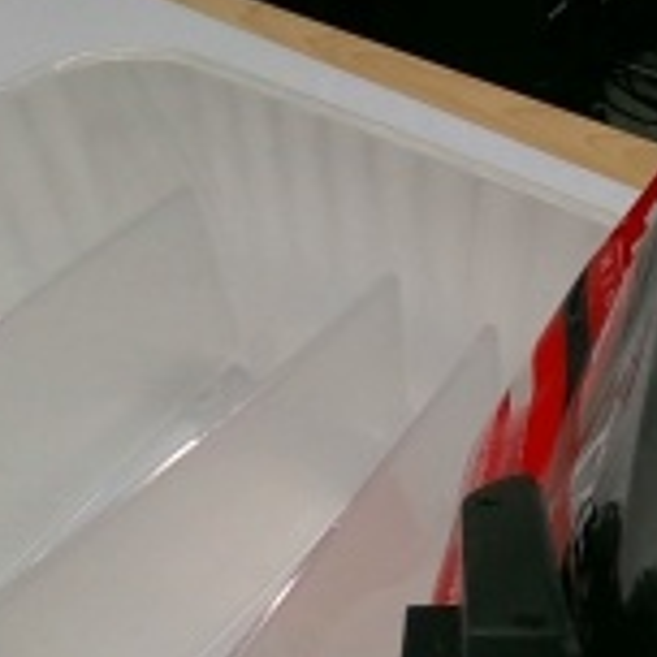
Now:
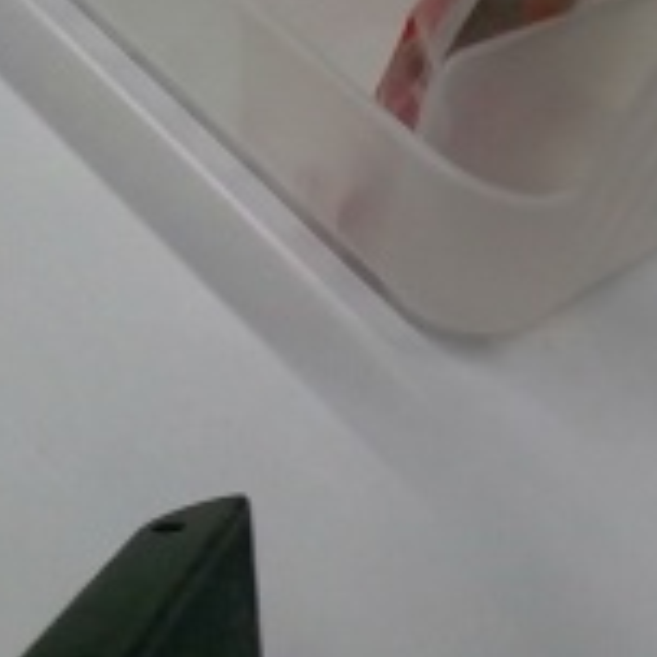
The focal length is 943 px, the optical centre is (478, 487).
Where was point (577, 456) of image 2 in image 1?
out of view
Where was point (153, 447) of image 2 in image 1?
out of view
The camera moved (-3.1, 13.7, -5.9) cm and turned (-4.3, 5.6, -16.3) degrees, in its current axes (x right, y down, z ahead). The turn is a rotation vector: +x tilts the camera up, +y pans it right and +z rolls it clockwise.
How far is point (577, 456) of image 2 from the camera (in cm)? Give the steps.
In image 1: out of view, so can't triangulate
Estimated depth ≈ 22.3 cm
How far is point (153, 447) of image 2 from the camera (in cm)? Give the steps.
In image 1: out of view, so can't triangulate
Estimated depth ≈ 19.3 cm
